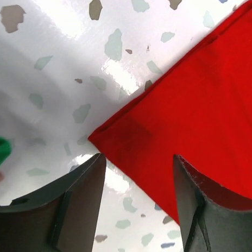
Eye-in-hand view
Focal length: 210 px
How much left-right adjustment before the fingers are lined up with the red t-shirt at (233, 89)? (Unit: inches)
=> About 3.3 inches right, I think.
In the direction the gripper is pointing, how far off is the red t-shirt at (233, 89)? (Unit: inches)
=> Looks like 2.7 inches.
